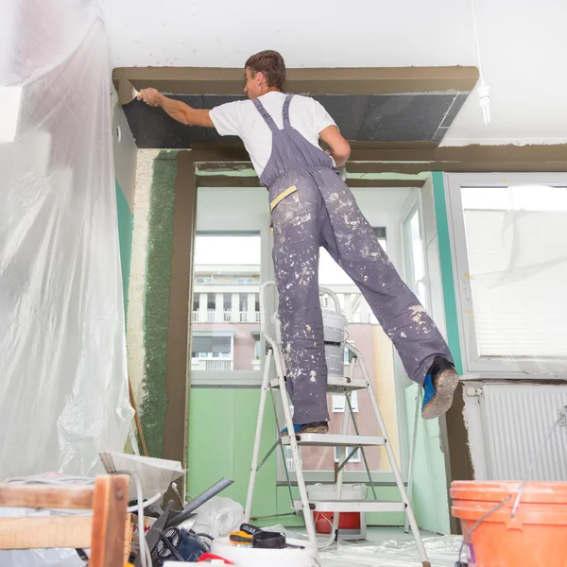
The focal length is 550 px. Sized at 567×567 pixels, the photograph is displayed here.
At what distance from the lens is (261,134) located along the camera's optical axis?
210 centimetres

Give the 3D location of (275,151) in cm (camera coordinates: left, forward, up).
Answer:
(3, 205, 49)

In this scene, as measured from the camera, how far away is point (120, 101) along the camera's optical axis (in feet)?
8.52

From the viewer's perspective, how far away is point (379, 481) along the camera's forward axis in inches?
123

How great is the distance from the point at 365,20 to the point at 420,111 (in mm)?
628

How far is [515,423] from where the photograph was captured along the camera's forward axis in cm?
263

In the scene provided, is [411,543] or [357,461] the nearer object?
[411,543]

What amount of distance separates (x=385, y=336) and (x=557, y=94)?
1.67 m

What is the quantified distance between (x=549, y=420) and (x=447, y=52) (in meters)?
1.79

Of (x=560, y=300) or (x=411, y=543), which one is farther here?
(x=560, y=300)

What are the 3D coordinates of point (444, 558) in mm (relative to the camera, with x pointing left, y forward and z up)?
(-545, 1864, -929)

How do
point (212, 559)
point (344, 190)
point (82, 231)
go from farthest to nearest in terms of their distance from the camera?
1. point (344, 190)
2. point (82, 231)
3. point (212, 559)

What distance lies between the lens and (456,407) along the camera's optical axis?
2.71 meters

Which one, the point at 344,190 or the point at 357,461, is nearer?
the point at 344,190

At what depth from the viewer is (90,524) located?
2.03 feet

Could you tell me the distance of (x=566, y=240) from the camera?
2.99 meters

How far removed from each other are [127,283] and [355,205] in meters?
1.36

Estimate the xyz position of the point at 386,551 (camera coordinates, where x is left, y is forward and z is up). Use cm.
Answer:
(-39, 208, -101)

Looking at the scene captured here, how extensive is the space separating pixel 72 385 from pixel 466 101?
7.60 feet

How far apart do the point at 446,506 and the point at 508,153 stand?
6.36 ft

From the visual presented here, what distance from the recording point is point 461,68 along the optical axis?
8.45 feet

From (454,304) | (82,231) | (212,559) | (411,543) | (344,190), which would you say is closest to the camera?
(212,559)

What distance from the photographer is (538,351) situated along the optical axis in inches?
111
